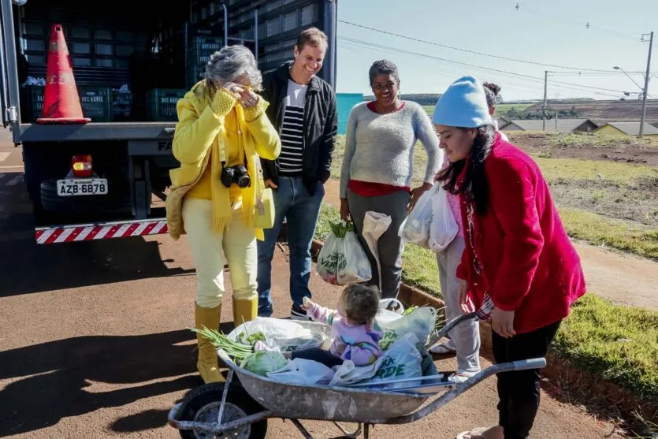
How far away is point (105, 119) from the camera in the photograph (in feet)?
22.3

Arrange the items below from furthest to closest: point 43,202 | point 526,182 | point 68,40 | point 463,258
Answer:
point 68,40
point 43,202
point 463,258
point 526,182

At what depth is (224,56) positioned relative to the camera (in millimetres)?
3391

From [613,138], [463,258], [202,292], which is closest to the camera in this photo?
[463,258]

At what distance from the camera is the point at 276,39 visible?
6727mm

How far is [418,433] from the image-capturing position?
134 inches

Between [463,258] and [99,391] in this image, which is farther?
[99,391]

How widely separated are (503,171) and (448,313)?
1638 mm

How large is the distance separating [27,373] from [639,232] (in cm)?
716

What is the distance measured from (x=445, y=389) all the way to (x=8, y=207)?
9750 mm

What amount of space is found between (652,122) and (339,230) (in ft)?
240

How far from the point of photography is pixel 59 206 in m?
5.76

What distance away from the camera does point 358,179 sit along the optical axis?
4434 millimetres

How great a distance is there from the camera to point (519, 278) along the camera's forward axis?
97.4 inches

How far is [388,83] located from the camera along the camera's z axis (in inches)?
162

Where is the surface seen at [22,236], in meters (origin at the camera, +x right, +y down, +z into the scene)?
(-4.20, 0.24, 8.09)

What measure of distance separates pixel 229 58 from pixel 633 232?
6348 mm

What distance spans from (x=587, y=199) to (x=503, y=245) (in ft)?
30.7

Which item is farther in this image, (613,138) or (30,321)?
(613,138)

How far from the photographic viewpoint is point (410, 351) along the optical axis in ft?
8.76

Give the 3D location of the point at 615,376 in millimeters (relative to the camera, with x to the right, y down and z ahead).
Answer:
(1747, 958, 3605)

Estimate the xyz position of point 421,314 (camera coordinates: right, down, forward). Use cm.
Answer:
(48, 49, 306)

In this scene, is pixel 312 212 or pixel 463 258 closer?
pixel 463 258
